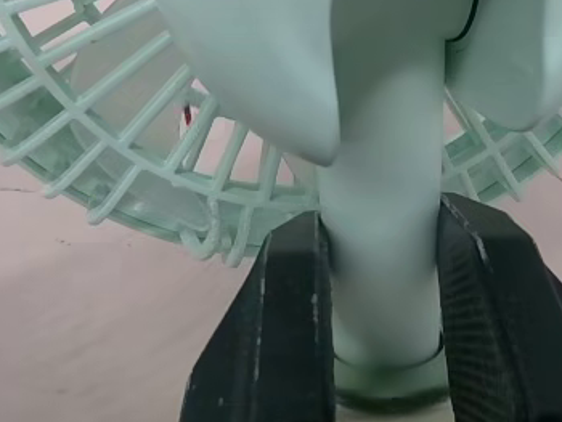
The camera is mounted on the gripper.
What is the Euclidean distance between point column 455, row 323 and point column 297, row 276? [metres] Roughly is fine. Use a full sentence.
The estimated distance from point column 297, row 276 to point column 455, row 323 is 0.02 m.

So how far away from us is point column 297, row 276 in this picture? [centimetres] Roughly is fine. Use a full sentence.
The distance from the camera to point column 297, row 276 is 7 cm.

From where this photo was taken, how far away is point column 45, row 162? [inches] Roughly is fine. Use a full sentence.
Along the camera's viewing axis, point column 45, row 162 is 4 in out.

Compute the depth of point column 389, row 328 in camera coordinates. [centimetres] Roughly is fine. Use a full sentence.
Point column 389, row 328 is at a depth of 10 cm.

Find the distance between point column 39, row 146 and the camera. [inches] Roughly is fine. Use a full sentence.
Measured from the camera, point column 39, row 146 is 4 in away.

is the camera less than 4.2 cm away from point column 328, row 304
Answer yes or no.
no

